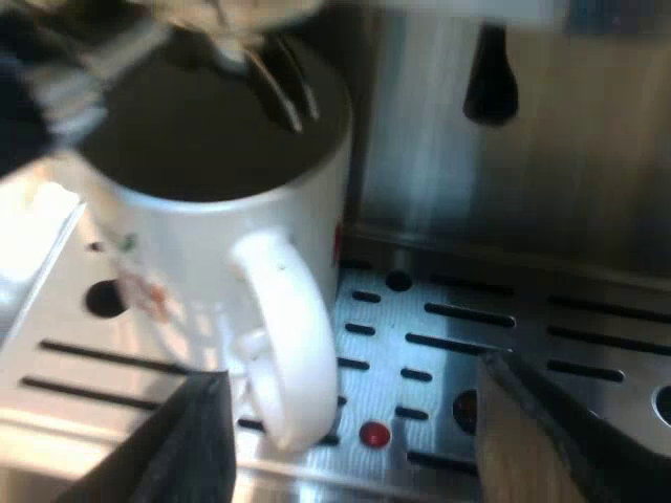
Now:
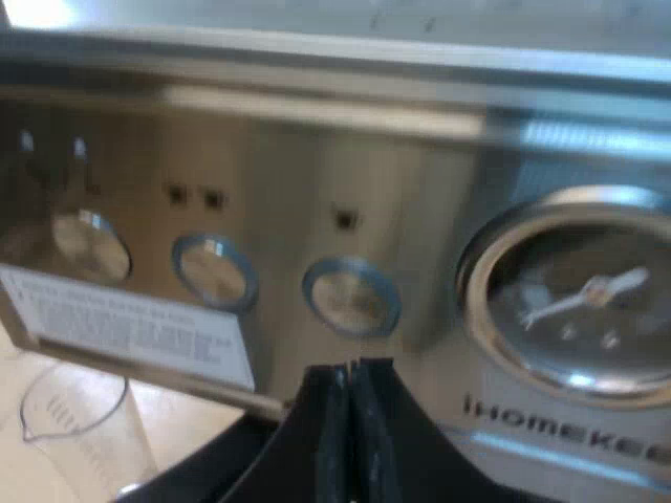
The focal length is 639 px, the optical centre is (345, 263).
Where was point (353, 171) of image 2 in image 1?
out of view
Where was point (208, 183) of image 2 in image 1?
out of view
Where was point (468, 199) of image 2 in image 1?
out of view
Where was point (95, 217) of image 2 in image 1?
out of view
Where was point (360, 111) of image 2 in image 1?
out of view
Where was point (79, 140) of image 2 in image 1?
out of view
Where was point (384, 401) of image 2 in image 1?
on the gripper
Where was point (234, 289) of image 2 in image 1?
out of view
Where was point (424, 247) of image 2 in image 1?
out of view
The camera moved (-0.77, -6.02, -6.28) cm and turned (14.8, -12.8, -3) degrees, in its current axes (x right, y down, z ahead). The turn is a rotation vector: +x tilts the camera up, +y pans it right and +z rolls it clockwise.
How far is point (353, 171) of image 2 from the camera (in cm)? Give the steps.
Match in image 1: out of view, so can't triangulate
Depth ≈ 10.9 cm
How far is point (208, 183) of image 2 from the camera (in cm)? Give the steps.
Match in image 1: out of view, so can't triangulate
Depth ≈ 12.2 cm
